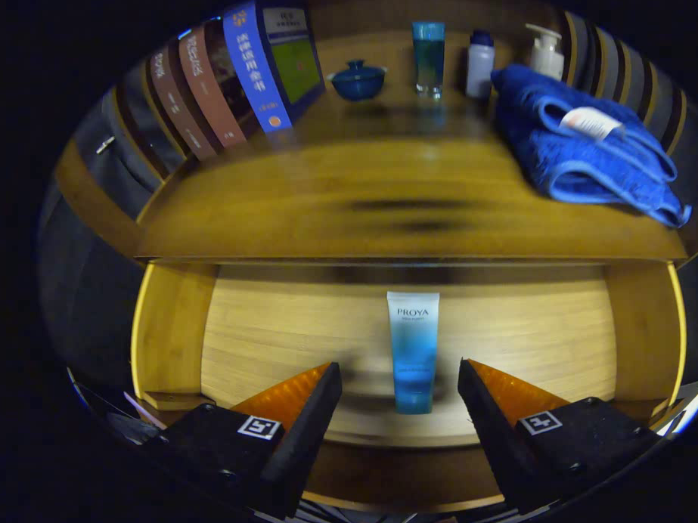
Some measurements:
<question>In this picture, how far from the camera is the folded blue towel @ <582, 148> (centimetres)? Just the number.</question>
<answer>9.4</answer>
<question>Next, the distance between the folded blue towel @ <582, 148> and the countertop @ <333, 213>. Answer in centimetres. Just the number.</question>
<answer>18.8</answer>
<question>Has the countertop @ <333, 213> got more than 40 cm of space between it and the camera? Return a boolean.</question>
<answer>false</answer>
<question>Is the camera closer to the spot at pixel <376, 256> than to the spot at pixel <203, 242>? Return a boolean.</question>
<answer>true</answer>
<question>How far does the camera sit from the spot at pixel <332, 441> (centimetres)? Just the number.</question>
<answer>17.6</answer>
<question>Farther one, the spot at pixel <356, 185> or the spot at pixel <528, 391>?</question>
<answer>spot at pixel <356, 185></answer>
